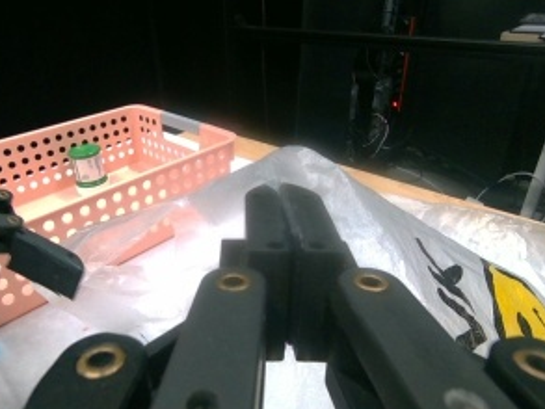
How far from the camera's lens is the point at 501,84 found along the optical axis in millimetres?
1584

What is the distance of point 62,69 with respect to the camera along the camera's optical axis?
1116mm

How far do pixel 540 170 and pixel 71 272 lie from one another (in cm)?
162.9

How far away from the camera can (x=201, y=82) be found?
1.52 metres

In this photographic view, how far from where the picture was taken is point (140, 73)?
1.33 meters

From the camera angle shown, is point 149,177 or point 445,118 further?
point 445,118

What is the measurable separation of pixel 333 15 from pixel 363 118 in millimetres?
565

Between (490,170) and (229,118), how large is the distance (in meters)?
1.08

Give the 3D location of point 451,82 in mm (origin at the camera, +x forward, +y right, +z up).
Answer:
(1782, 762, 523)

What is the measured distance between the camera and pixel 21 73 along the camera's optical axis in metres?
1.03

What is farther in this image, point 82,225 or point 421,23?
point 421,23

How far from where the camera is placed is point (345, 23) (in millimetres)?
1610

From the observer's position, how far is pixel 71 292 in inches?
8.25

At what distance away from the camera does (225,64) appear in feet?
4.87

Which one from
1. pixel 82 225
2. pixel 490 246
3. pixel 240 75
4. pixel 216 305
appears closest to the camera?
pixel 216 305

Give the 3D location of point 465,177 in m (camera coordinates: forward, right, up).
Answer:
(1.812, 0.838, 0.117)

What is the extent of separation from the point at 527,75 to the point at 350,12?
68.1 centimetres

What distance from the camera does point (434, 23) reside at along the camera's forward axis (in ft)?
5.90

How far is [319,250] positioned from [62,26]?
1.26m

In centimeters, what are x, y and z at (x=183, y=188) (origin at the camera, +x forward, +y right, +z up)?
(39.5, -8.8, 1.6)

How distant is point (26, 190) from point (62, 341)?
25.7cm

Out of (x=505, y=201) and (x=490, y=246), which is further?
(x=505, y=201)

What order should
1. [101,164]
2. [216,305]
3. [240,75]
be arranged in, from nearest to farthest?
[216,305] → [101,164] → [240,75]
